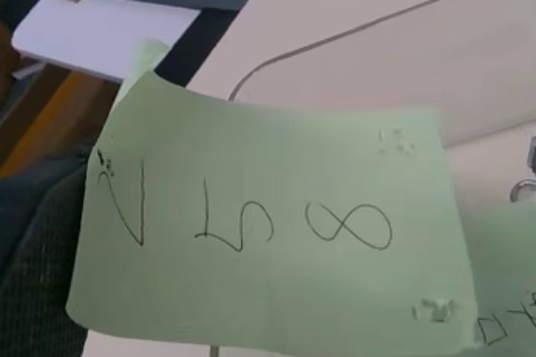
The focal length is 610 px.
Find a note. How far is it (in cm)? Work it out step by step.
Pixel: (254, 226)
Edge pixels: (86, 197), (465, 250)
Apparent size = √((465 − 86)² + (250 − 197)²) = 383 px
Physical size ≈ 5.7 cm
Depth = focal length × physical size ÷ apparent size = 610 × 5.7 ÷ 383 = 9.1 cm
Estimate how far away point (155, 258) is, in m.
0.082
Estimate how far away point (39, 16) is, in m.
0.701
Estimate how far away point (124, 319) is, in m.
0.078
